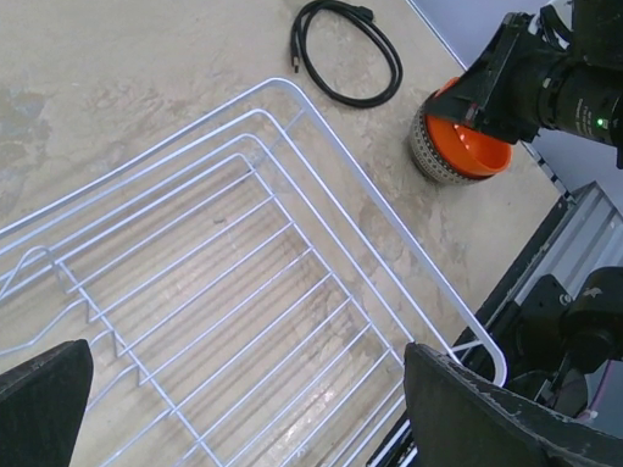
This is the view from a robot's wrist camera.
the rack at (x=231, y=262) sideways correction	3.0 cm left.
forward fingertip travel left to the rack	24.3 cm.
